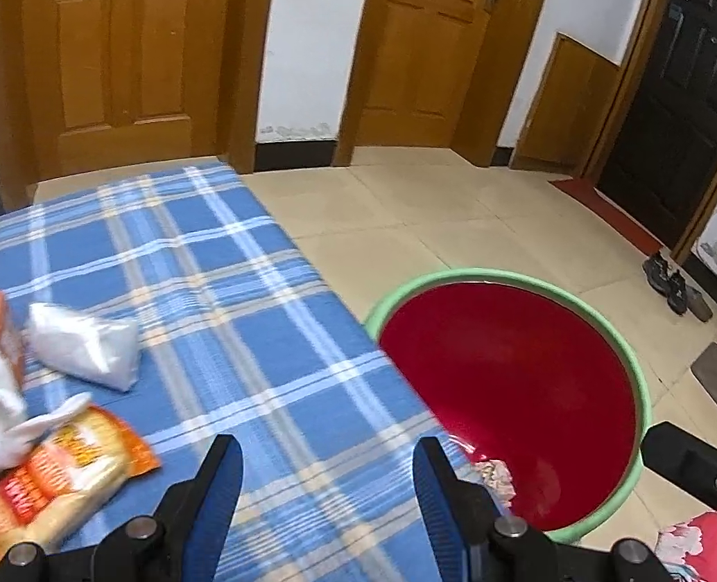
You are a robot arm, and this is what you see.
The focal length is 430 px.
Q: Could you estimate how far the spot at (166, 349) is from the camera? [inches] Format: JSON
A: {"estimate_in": 8.7}
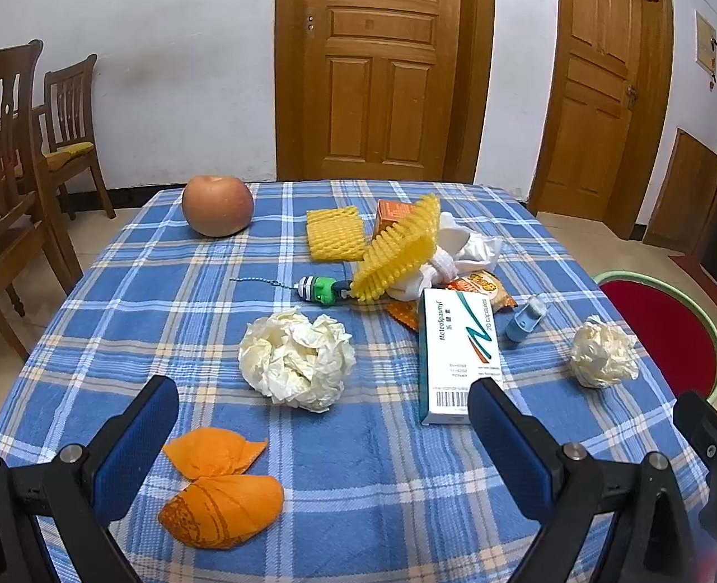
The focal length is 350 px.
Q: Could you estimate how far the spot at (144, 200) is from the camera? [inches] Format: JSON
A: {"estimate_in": 62.5}
